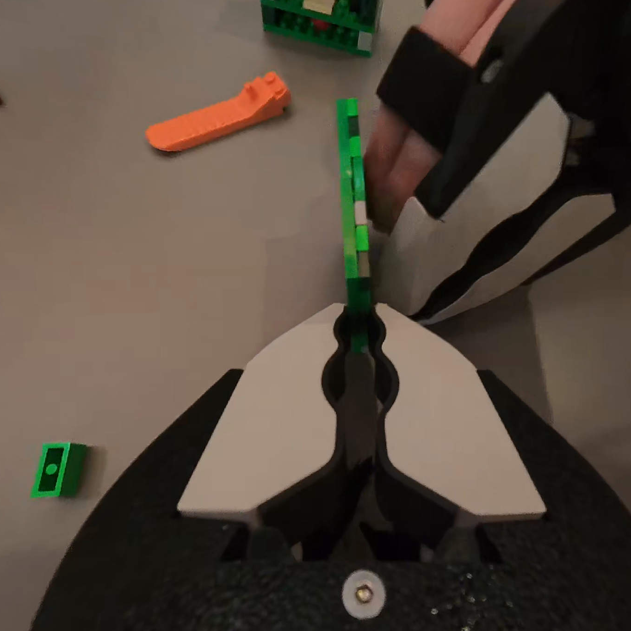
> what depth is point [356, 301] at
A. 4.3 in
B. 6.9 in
A
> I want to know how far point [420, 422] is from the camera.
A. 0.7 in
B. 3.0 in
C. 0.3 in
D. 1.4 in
B
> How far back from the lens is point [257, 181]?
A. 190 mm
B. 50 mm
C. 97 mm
A
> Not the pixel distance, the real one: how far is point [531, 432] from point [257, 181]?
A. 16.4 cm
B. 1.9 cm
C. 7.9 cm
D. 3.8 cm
A
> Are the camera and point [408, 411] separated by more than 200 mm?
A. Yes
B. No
B
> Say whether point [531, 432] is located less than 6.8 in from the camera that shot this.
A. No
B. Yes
B
